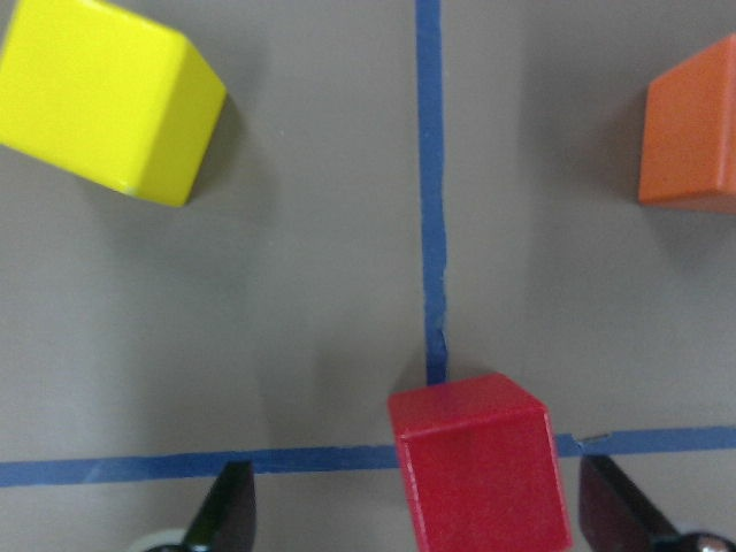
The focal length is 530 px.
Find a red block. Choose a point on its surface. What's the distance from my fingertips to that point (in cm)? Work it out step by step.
Where the fingertips would meet: at (412, 469), depth ≈ 16.0 cm
Red block: at (474, 437), depth ≈ 16.7 cm
Ahead = object depth - fingertip depth = 16.7 - 16.0 = 0.7 cm
Right of the fingertips ≈ 2.0 cm
Down from the fingertips ≈ -0.7 cm
Total distance = √(ahead² + right² + down²) = √(0.7² + 2.0² + (-0.7)²) = 2.2 cm
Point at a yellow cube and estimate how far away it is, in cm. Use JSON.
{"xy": [110, 98], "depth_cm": 15.3}
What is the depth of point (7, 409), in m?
0.207
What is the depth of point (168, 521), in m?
0.212
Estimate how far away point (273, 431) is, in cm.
21.1
